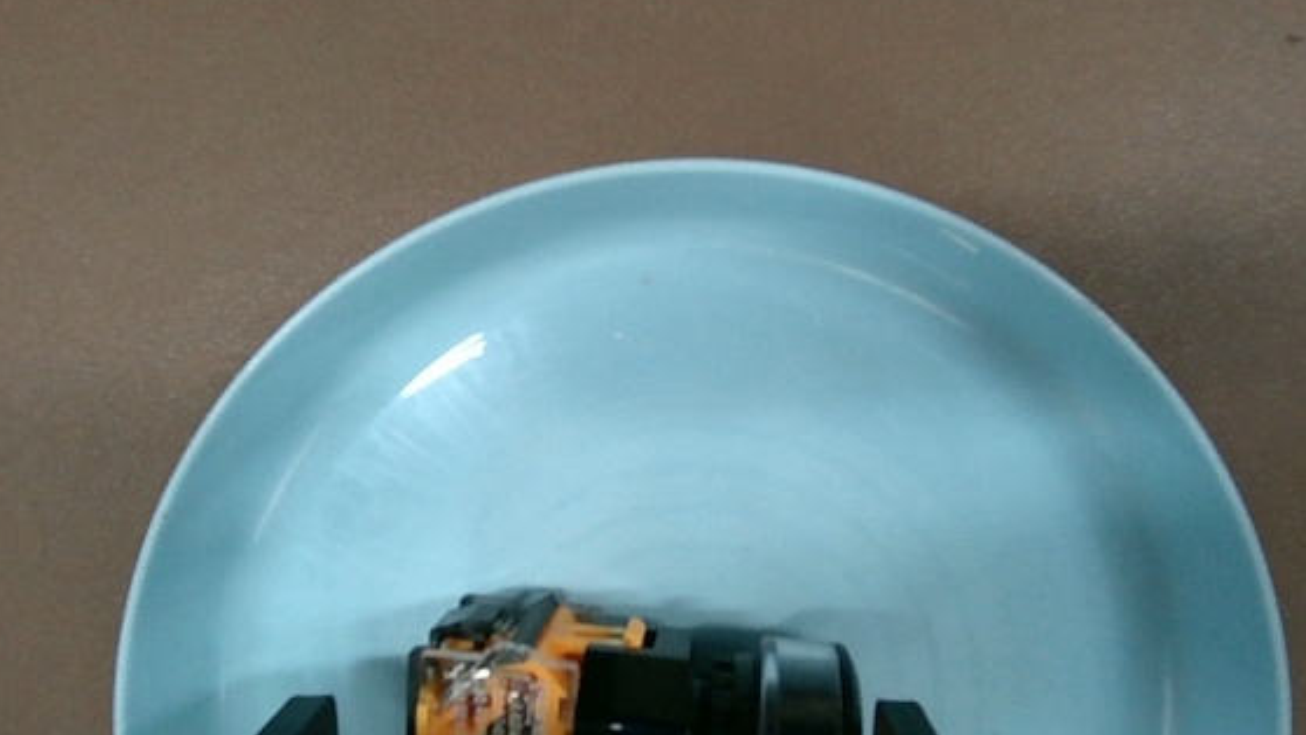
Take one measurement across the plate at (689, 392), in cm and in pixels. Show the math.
Physical span: about 17.4 cm
Opposite edges: (139, 560), (1262, 560)
Span in pixels = 1262 - 139 = 1123 px
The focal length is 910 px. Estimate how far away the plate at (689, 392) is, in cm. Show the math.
Distance = focal length * physical span / span in pixels = 910 * 17.4 / 1123 = 14.1 cm
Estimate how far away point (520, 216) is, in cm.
13.8
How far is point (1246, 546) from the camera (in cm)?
13.8
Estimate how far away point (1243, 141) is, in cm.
15.2
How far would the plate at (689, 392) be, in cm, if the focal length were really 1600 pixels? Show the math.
Distance = focal length * physical span / span in pixels = 1600 * 17.4 / 1123 = 24.8 cm
